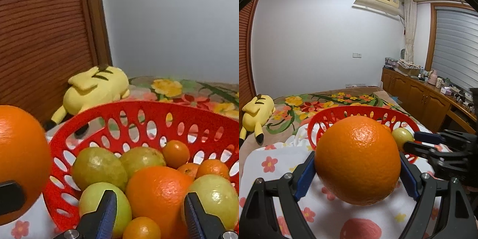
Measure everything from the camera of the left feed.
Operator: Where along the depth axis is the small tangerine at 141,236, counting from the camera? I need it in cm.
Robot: Close to 14.4 centimeters.
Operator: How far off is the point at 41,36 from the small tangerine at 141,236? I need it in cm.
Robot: Approximately 98.2 centimeters.
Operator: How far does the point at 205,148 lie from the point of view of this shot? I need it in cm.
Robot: 26.4 centimeters from the camera.
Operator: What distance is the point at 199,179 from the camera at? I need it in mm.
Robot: 151 millimeters from the camera.
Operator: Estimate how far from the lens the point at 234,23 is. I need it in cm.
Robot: It's about 150.1 centimeters away.
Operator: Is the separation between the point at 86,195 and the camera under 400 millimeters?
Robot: Yes.
